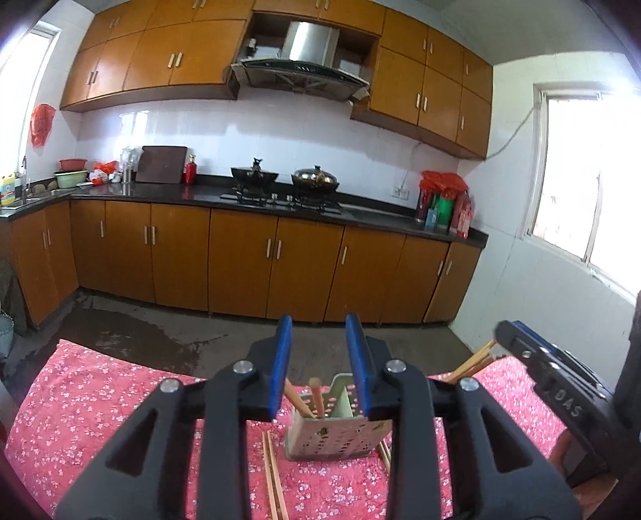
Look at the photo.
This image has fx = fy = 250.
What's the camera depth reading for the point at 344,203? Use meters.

The depth is 1.91 m.

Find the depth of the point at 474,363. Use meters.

About 0.19 m from the camera.

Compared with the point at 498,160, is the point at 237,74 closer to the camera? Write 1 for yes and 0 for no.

1

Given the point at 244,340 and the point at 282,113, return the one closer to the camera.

The point at 244,340 is in front.

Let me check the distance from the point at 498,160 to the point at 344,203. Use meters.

1.37 m

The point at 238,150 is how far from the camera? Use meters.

Somewhere near 1.63 m.

